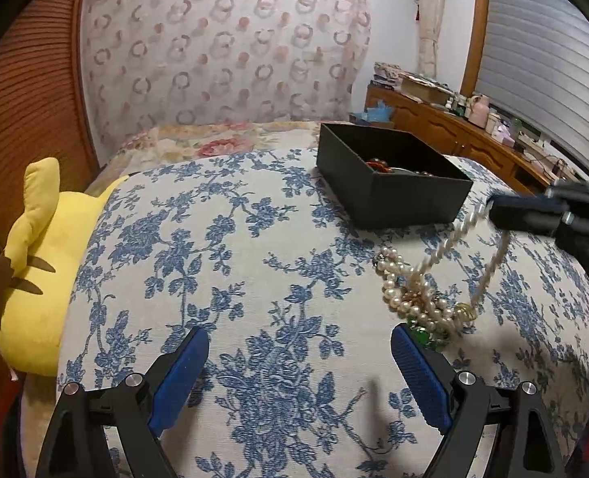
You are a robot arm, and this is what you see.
Prompt: I'd like the distance from the camera to point <176, 118>. Roughly is fine. Reply in plain English.
Response: I'd estimate 1664 mm.

Prompt: Judging from the image, how far is point <176, 118> from point <480, 339>? Roughly is fine. Reply in plain English.
Response: Just about 2142 mm.

Prompt: Please determine whether point <151, 131> is closer to the camera than point <480, 339>.
Response: no

Prompt: Not the pixel distance, the real one: how far is point <437, 278> from point <241, 251>? Roughly is fine. Reply in plain English.
Response: Approximately 158 mm.

